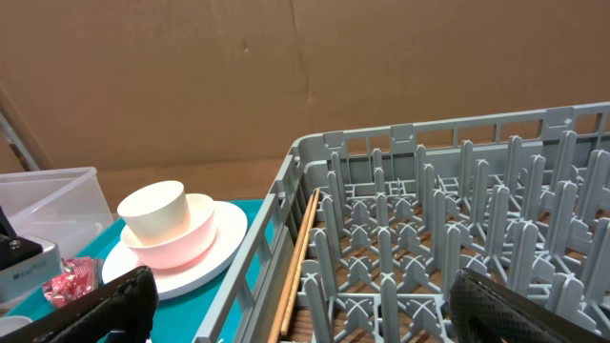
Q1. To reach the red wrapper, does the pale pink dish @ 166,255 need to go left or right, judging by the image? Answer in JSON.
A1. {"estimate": "left"}

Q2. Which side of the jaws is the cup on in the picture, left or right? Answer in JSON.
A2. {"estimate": "left"}

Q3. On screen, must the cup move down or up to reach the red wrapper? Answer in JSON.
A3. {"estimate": "down"}

